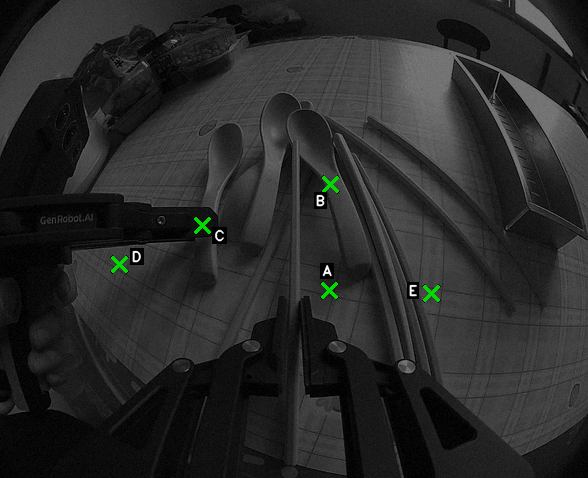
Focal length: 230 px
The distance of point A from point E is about 6 cm.
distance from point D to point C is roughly 14 cm
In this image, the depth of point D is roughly 18 cm.
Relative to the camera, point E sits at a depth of 12 cm.
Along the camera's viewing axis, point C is 13 cm out.
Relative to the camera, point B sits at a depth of 14 cm.
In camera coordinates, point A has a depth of 13 cm.
